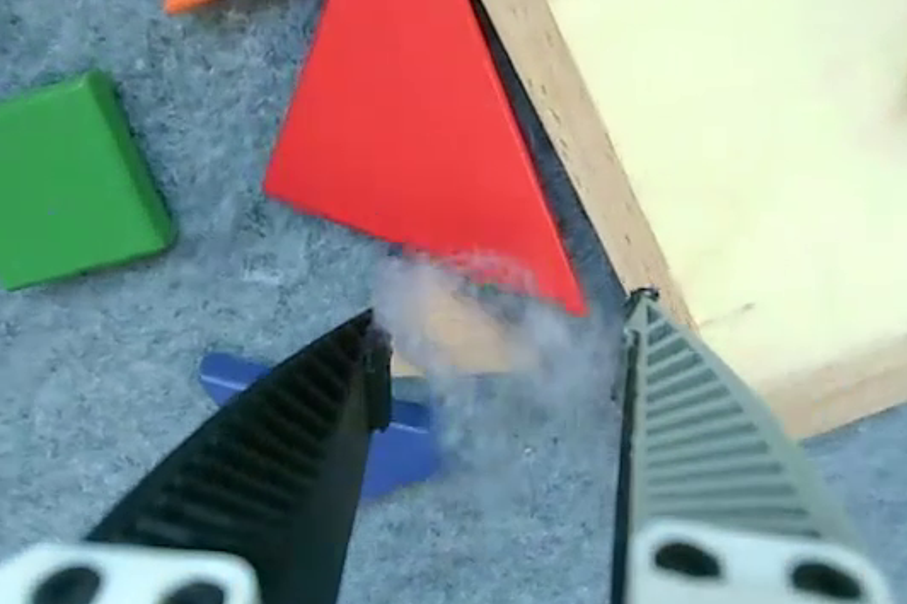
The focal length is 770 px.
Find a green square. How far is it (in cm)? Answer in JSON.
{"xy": [46, 173], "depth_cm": 14.3}
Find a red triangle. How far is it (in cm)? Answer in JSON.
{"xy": [413, 96], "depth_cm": 13.6}
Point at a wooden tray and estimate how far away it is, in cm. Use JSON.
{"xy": [558, 96], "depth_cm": 13.5}
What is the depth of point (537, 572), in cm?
18.9
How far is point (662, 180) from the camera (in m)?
0.146
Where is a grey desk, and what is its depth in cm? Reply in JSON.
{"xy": [21, 420], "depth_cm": 17.6}
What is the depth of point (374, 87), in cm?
13.6
